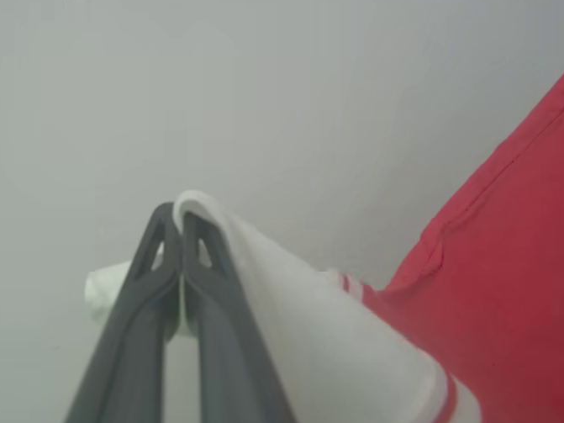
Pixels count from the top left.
Depth estimate for point x=378, y=191, please. In mm, please. Approximately 556 mm
what's the real distance point x=73, y=312 to point x=79, y=319
In mm, please. Approximately 11 mm
Does point x=73, y=312 lie beyond 230 mm of the camera? Write 1 for yes and 0 for no. 1
What's the distance to point x=429, y=34 from the camera position? In mm, please. Approximately 523 mm
Okay, point x=475, y=81 versus point x=79, y=319: which one's closer to the camera? Point x=79, y=319
From the camera, how far is point x=283, y=32? In mm, please. Approximately 454 mm
How far is point x=265, y=157 from me, looking through this camera? In mm, please. Approximately 477 mm
